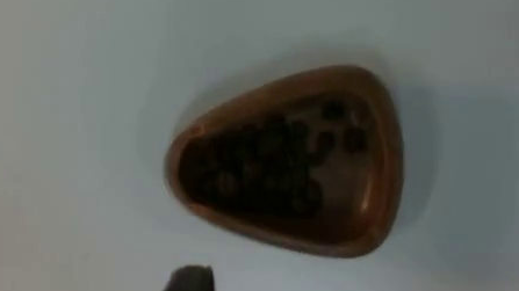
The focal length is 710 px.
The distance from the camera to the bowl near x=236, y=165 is 29.9 cm.
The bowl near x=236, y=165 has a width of 9.7 cm.
